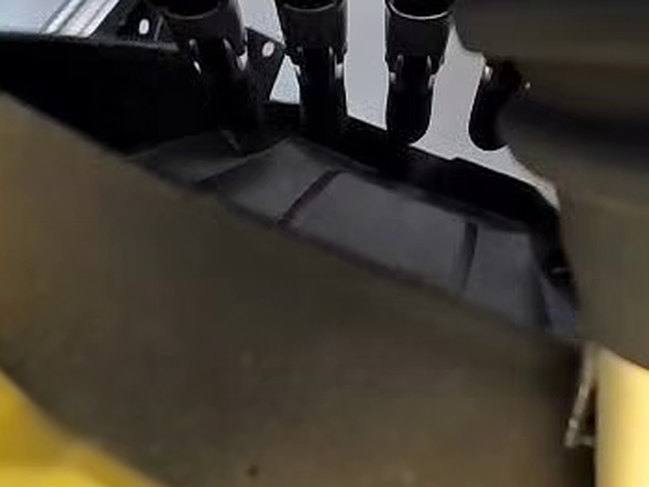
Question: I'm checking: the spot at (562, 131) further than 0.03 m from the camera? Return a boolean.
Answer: true

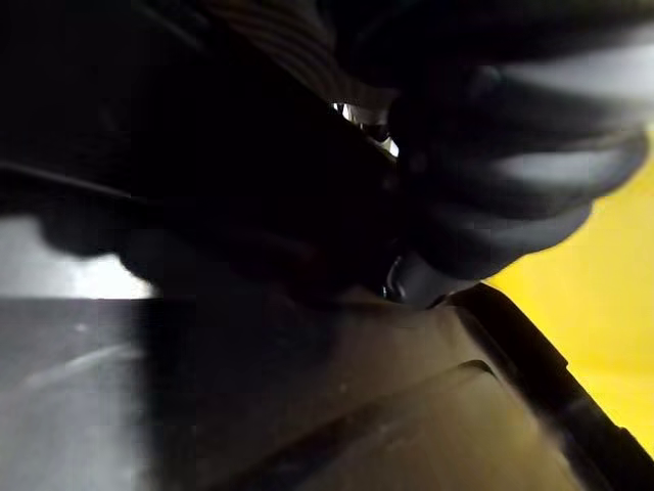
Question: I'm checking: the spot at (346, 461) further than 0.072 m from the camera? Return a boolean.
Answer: true

